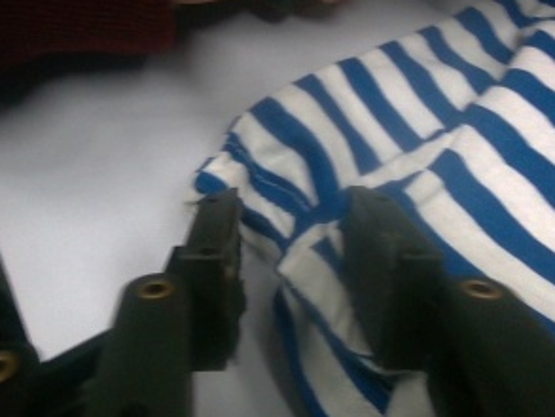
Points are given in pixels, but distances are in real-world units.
Say how far the spot at 224,27 is from the spot at 143,393.
14.8 cm
So how far away from us is the spot at 143,393 in this picture?
4.7 cm
In this picture, how far from the camera is the spot at 211,290?
7.0 cm
depth of the spot at 12,72
14.4 cm
Please estimate how far the spot at 211,290 lies from the spot at 12,72.
13.0 cm
Of the spot at 228,239 and the spot at 317,71, which lies nearer to the camera?
the spot at 228,239
